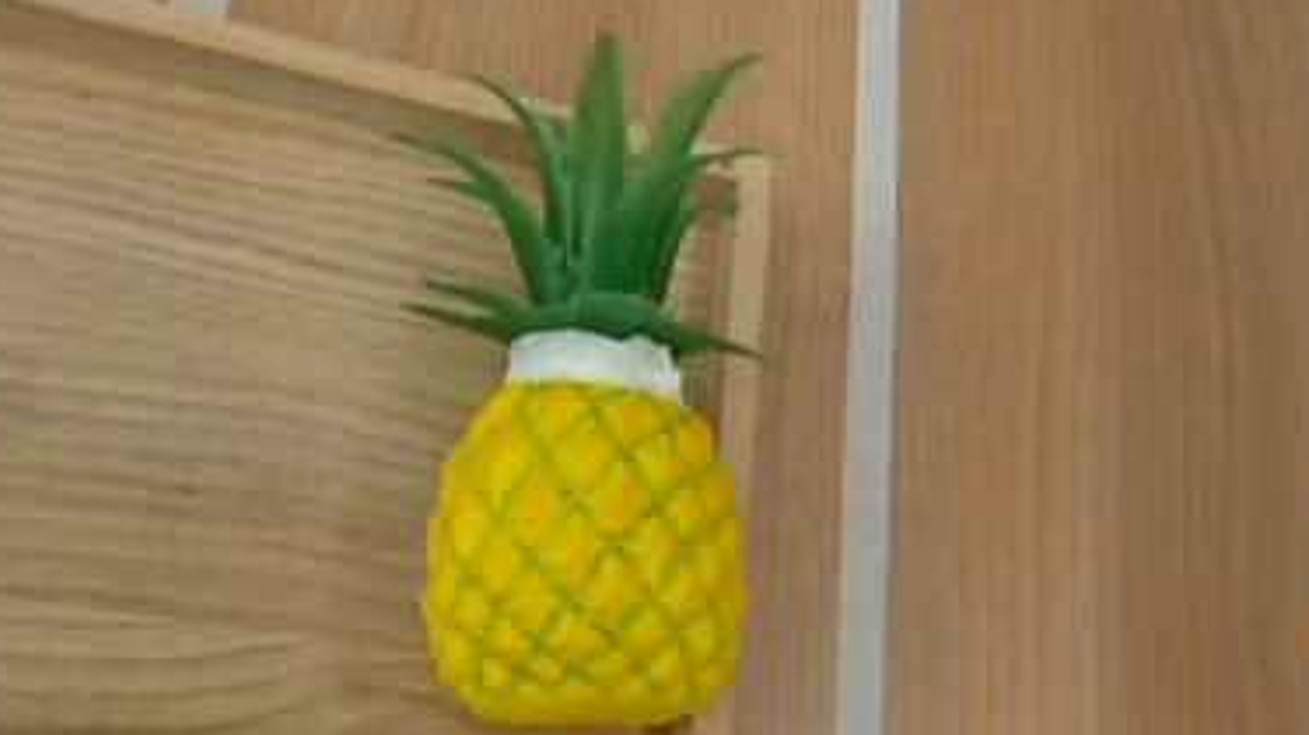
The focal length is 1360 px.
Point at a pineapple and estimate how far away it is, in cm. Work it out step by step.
Location: (586, 544)
Endpoints: (577, 106), (577, 722)
Size in the image = 722 - 106 = 616 px
Physical size: about 11.3 cm
Distance = focal length * physical size / size in the image = 1360 * 11.3 / 616 = 24.9 cm
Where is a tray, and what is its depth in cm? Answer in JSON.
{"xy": [64, 411], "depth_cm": 26.0}
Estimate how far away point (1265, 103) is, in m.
0.406
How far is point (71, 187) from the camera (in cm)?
27.2
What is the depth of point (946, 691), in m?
0.316
